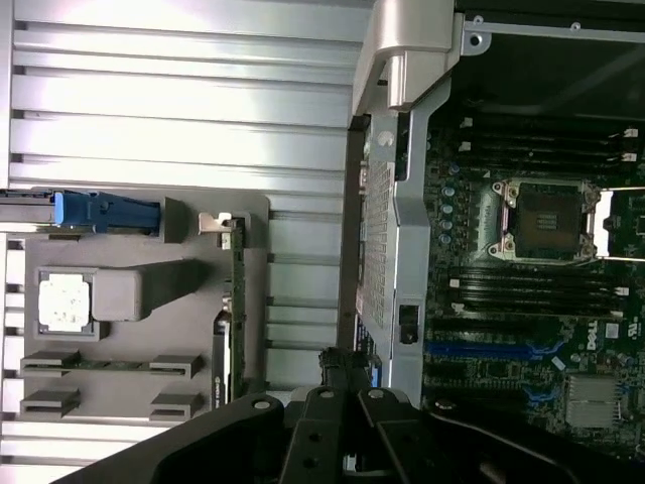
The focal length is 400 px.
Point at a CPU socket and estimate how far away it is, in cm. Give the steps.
Location: (547, 214)
Endpoints: (499, 218), (592, 224)
Apparent span = √((592 − 499)² + (224 − 218)²) = 93 px
True span ≈ 8.3 cm
Distance from the camera = focal length × true span ÷ apparent span = 400 × 8.3 ÷ 93 = 35.7 cm
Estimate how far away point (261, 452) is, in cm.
9.7
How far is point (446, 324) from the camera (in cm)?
34.7
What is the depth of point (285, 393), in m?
0.37
